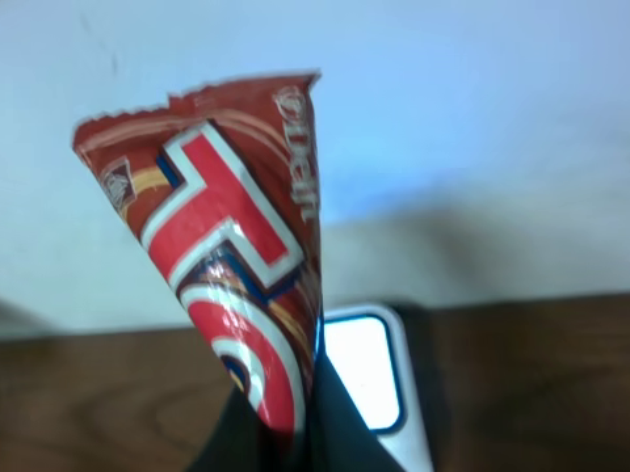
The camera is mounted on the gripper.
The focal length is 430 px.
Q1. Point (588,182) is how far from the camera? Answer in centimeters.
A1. About 30.0 cm

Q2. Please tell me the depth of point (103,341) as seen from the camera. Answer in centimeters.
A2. About 49.9 cm

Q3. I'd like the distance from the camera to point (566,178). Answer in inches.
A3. About 11.8 in

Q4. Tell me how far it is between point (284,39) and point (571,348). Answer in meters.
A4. About 0.324 m

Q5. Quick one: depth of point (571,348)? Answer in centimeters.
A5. About 36.0 cm

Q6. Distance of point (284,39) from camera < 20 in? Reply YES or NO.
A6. YES

